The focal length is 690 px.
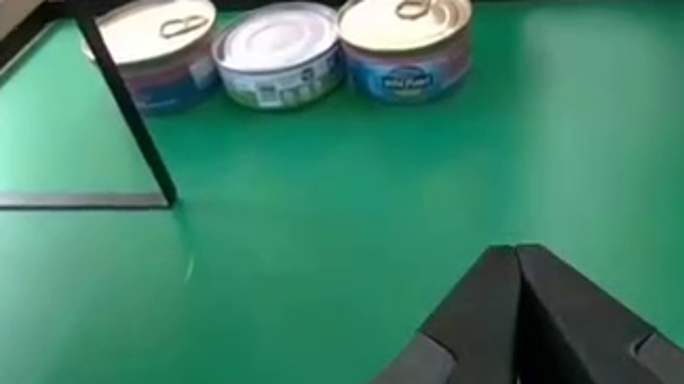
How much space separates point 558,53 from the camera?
432 millimetres

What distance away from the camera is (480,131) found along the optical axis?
1.277 feet

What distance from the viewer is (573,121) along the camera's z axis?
37.9cm

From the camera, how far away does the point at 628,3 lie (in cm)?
46.0

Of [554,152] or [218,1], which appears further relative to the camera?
[218,1]

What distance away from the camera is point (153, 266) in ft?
1.193

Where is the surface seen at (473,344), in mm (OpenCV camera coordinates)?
(14, 16, 70)

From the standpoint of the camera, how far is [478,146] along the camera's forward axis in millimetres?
380

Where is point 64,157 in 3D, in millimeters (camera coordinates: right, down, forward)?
(-165, -22, 448)

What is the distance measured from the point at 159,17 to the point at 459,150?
0.754ft

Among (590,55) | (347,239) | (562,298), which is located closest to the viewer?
(562,298)

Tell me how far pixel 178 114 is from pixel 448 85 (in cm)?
17.5

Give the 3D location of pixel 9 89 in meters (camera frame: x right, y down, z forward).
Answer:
(-0.230, -0.073, 0.523)

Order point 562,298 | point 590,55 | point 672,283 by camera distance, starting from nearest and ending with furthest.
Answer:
1. point 562,298
2. point 672,283
3. point 590,55

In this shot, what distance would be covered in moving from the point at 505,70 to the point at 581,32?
0.067m

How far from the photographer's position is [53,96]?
0.507 meters

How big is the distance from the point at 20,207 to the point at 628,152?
342 mm

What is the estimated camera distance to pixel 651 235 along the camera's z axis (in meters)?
0.309

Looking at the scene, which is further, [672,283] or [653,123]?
[653,123]

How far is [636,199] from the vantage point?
12.83 inches

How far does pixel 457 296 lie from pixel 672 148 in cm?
31.3

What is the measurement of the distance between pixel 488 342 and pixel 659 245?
26.8cm

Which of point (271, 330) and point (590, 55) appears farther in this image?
point (590, 55)
